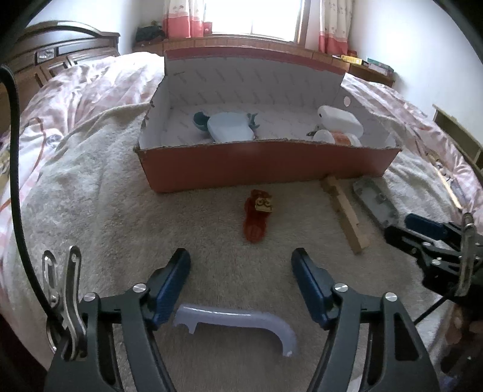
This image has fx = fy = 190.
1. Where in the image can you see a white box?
(340, 119)
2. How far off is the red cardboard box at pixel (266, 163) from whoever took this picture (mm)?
140 millimetres.
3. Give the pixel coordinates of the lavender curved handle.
(235, 323)
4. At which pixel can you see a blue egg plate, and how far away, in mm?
No blue egg plate visible.
